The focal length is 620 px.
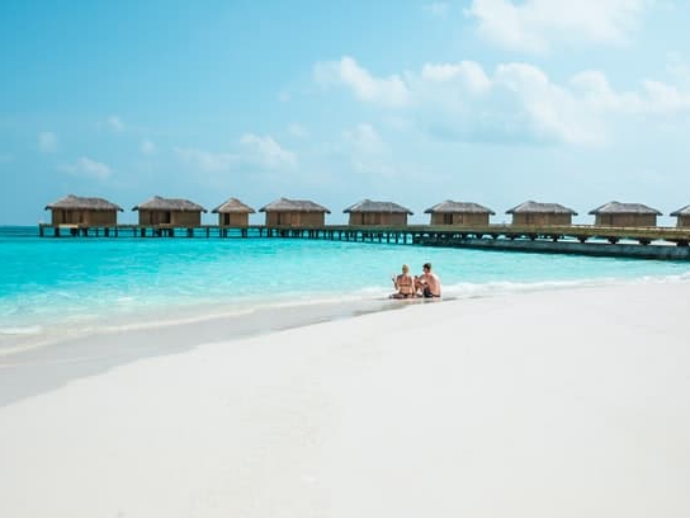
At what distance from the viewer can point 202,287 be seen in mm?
14464

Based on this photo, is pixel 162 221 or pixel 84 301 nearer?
pixel 84 301

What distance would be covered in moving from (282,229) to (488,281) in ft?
102

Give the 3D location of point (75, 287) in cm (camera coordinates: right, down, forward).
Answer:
(-622, 66, 1430)

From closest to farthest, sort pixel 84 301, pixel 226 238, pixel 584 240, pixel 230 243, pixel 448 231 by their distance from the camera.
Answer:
pixel 84 301
pixel 584 240
pixel 448 231
pixel 230 243
pixel 226 238

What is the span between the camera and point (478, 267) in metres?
22.1

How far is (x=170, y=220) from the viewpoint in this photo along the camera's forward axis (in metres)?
46.6

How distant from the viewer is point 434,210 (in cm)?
4304

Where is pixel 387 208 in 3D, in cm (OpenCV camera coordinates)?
(311, -367, 4558)

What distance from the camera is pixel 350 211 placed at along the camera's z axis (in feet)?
150

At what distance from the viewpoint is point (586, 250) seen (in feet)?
95.1

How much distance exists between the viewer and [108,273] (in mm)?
18223

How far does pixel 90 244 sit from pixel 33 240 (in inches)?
487

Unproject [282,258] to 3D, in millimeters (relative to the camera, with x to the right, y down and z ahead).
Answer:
(-2712, -28, 26812)

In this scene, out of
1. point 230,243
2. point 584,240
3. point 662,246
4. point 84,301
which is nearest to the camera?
point 84,301

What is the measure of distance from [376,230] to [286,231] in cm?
1053

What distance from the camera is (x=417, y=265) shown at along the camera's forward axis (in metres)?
23.8

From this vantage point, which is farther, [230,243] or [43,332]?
[230,243]

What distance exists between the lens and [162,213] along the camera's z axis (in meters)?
46.3

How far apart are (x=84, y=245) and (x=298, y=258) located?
17785mm

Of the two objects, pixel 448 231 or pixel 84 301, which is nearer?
pixel 84 301

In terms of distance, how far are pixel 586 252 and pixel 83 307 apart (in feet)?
79.0

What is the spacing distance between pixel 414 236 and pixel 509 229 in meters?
12.3
